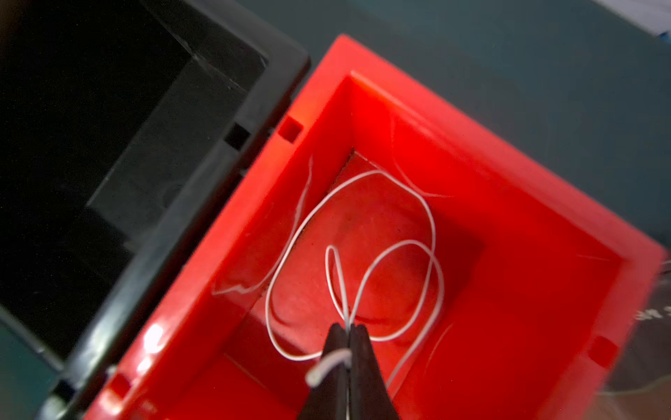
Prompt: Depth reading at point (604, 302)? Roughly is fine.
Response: 3 in

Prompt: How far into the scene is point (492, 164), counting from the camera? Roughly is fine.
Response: 3 in

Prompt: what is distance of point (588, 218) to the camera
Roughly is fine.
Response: 3 in

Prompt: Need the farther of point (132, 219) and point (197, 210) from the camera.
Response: point (132, 219)

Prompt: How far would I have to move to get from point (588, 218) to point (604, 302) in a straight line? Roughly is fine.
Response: 1 in

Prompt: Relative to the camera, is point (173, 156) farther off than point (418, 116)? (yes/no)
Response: yes

